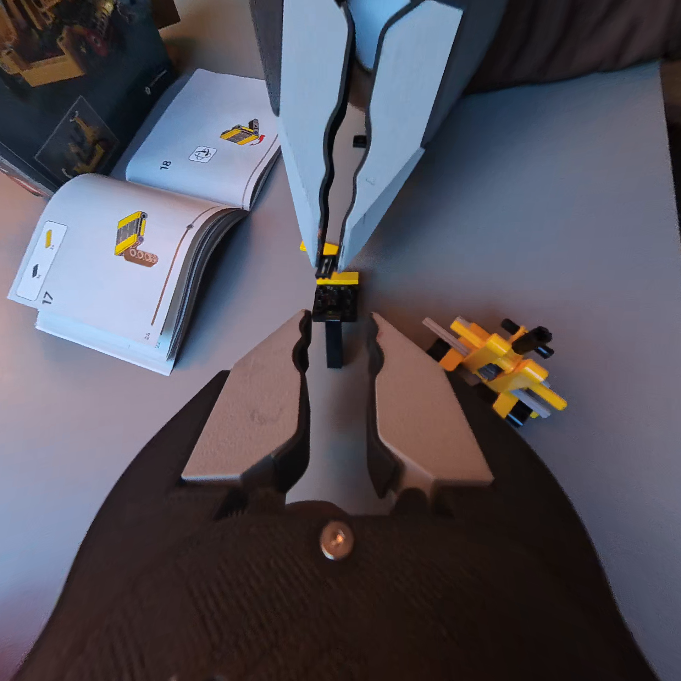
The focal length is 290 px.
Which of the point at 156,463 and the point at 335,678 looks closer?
the point at 335,678

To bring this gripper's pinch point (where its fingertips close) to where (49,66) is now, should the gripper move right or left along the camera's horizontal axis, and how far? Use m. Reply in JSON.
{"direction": "left", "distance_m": 0.167}

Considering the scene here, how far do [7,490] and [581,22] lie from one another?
1.436 feet

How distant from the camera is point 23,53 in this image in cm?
15.4

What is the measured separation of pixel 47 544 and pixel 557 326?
290 mm

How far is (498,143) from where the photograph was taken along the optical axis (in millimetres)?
195

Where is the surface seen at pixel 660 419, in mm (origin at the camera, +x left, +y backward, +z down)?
(-157, -140, 39)

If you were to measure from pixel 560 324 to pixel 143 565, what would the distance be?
0.640ft

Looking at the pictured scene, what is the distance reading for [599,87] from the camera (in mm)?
202

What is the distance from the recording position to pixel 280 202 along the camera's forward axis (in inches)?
7.70

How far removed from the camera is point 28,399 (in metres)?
0.168

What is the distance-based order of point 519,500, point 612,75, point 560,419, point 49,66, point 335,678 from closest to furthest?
1. point 335,678
2. point 519,500
3. point 560,419
4. point 49,66
5. point 612,75

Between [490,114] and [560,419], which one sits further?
[490,114]

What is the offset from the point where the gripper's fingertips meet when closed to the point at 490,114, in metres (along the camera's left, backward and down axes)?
(-0.107, -0.050, -0.145)

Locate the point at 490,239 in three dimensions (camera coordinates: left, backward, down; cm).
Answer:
(-9.2, -17.5, -6.2)

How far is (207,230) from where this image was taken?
161 mm

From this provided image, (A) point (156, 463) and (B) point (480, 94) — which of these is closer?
(A) point (156, 463)

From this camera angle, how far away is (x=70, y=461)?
0.512 ft

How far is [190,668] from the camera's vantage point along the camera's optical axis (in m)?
0.038

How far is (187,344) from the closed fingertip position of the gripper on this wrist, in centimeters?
9.5

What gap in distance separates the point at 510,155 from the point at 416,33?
0.411ft

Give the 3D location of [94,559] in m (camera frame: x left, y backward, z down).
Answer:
(0.044, -0.051, 0.039)

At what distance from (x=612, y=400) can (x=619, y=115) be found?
197 millimetres

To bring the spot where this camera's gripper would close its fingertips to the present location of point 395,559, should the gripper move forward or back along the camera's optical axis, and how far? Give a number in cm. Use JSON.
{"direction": "back", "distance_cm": 10.5}

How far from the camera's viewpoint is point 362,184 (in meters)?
0.124

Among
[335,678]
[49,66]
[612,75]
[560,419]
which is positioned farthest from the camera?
[612,75]

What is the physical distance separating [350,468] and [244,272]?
0.434 feet
